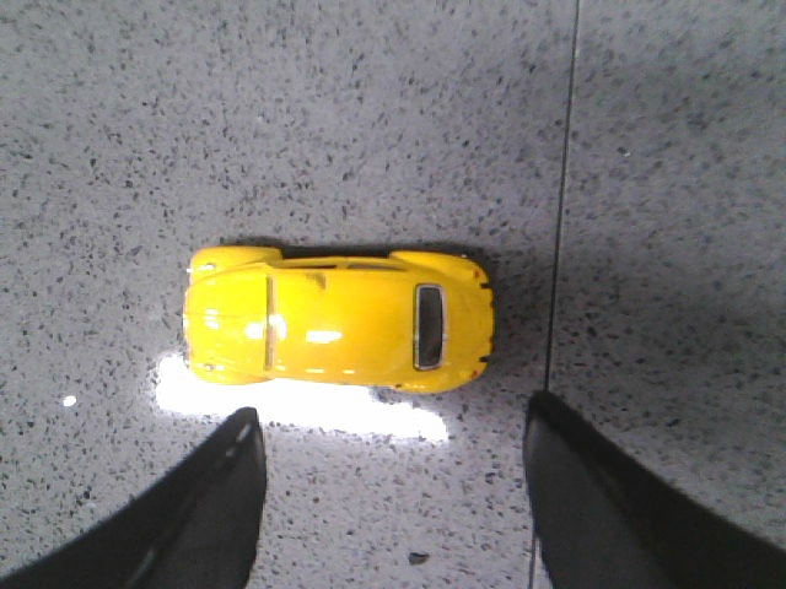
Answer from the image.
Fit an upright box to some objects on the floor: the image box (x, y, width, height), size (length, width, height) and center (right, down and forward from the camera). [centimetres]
- yellow toy car: [183, 245, 311, 148]; [10.0, 4.5, 3.8]; [-1.8, 0.8, 20.2] cm

